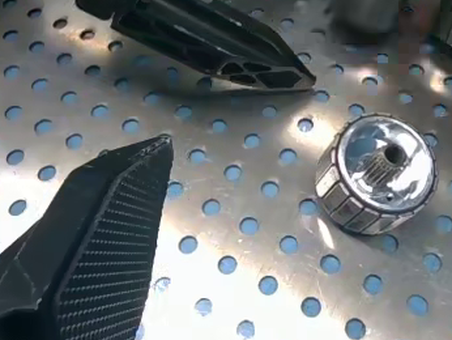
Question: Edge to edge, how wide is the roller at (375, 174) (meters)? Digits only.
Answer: 0.040

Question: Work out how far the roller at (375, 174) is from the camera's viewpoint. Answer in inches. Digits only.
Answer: 6.4

